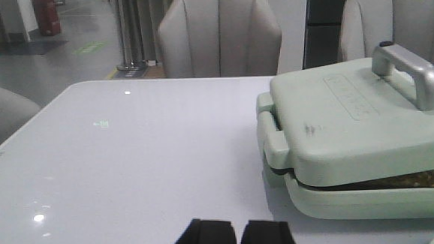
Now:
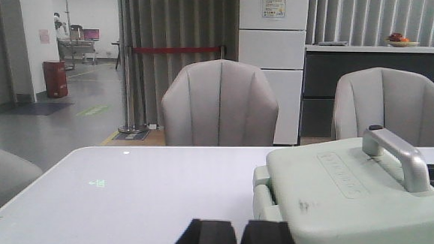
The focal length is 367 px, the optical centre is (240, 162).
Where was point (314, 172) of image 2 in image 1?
[320, 95]
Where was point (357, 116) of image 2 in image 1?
[365, 39]
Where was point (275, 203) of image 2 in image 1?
[280, 129]
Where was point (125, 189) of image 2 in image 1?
[124, 123]
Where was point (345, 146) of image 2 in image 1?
[353, 67]
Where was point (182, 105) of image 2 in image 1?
[180, 36]
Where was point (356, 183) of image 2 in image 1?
[365, 104]
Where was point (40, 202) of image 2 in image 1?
[40, 139]
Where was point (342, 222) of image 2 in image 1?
[349, 144]
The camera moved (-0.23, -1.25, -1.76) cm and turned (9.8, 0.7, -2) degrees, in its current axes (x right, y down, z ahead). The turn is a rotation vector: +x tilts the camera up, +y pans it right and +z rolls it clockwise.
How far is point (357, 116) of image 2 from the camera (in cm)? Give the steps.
In image 1: (365, 39)
Lens distortion: small
With the camera's turn undone = (365, 39) rotated by (-9.8, -0.7, 2) degrees = (358, 110)
Shift in y = 110 - 116 = -6 px, too small to triangulate
Depth by eye ≈ 140.5 cm
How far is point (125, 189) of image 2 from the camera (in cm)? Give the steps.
In image 1: (124, 123)
Lens distortion: small
With the camera's turn undone = (124, 123) rotated by (-9.8, -0.7, 2) degrees = (120, 182)
Shift in y = 182 - 189 = -7 px, too small to triangulate
Depth by eye ≈ 68.2 cm
